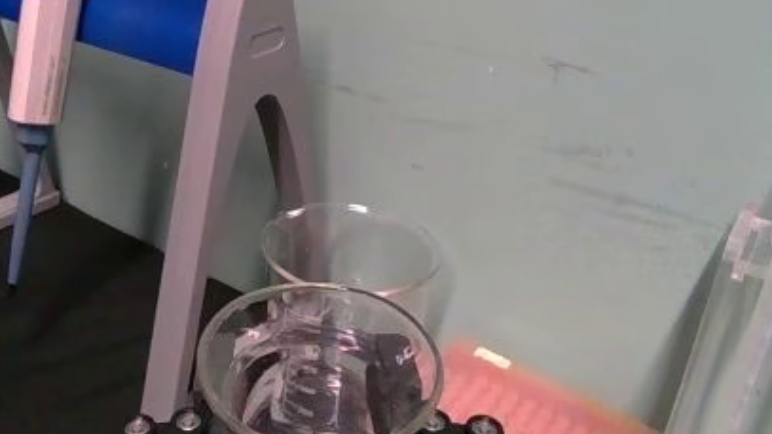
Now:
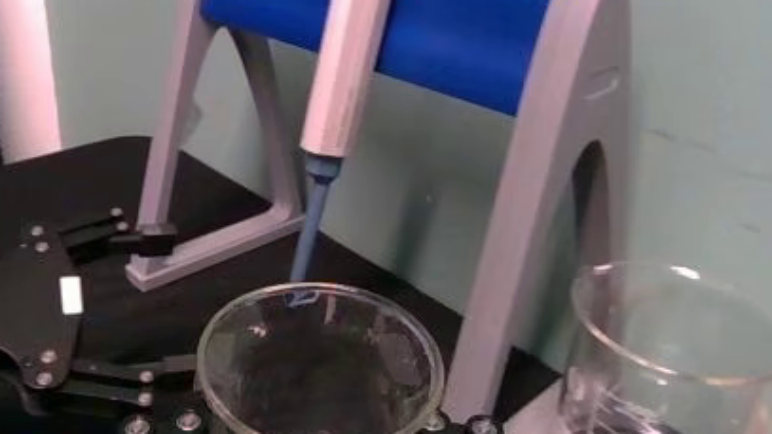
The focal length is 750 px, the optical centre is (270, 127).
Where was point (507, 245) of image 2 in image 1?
[192, 194]
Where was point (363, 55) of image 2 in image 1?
[61, 25]
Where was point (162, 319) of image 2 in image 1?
out of view
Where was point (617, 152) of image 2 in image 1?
[294, 105]
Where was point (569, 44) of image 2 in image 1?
[231, 7]
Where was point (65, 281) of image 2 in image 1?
out of view
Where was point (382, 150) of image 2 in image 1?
[121, 122]
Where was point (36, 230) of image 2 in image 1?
out of view
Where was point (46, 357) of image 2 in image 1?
out of view
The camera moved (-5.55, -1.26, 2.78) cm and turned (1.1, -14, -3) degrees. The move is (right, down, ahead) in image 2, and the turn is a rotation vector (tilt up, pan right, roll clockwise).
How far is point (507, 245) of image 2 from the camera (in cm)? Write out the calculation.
Match in image 1: (192, 194)
Lens distortion: small
Without the rotation = (192, 194) rotated by (-1.1, 14, 3) degrees = (372, 210)
Shift in x = 372 − 507 = -135 px
Pixels from centre = 372 − 270 = 102 px
Depth = (focal length × move right − pixels from centre × move ahead) ÷ shift = (750 × (-5.55) − 102 × 2.78) ÷ (-135) = (-4162.5 − 283.56) ÷ (-135) = -4446.06 ÷ (-135) = 32.9 cm
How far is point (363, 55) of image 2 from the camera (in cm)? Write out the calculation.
Match in image 1: (61, 25)
Lens distortion: small
Without the rotation = (61, 25) rotated by (-1.1, 14, 3) degrees = (255, 37)
Shift in x = 255 − 363 = -108 px
Pixels from centre = 255 − 270 = -15 px
Depth = (focal length × move right − pixels from centre × move ahead) ÷ shift = (750 × (-5.55) − (-15) × 2.78) ÷ (-108) = (-4162.5 − (-41.7)) ÷ (-108) = -4120.8 ÷ (-108) = 38.2 cm
